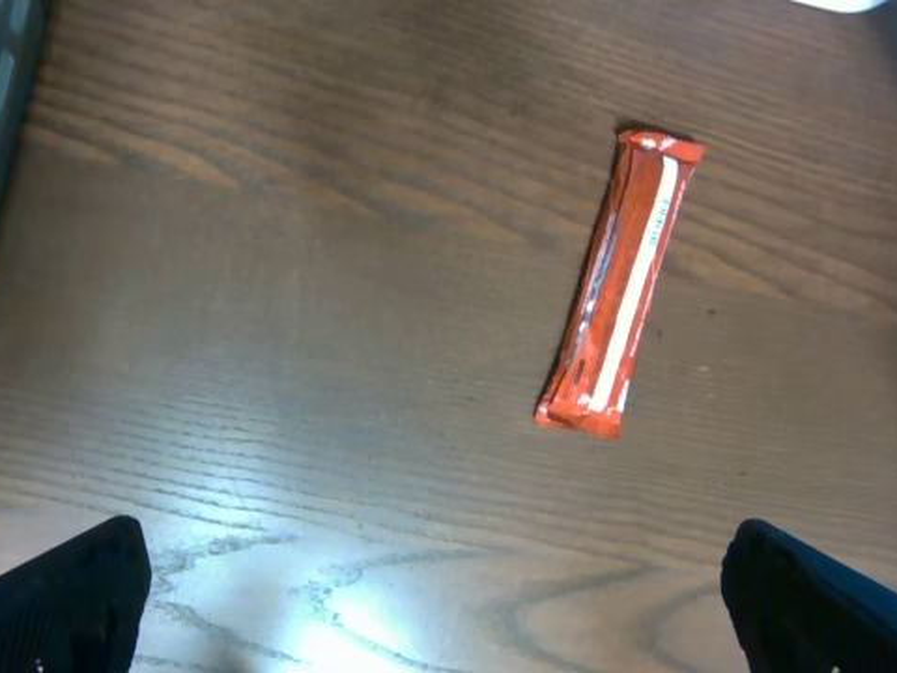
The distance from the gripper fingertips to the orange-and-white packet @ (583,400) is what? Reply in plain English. Something like 10.6 in.
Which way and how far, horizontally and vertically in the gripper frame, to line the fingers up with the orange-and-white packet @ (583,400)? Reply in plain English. The gripper should go 3.5 in right and 4.5 in down.
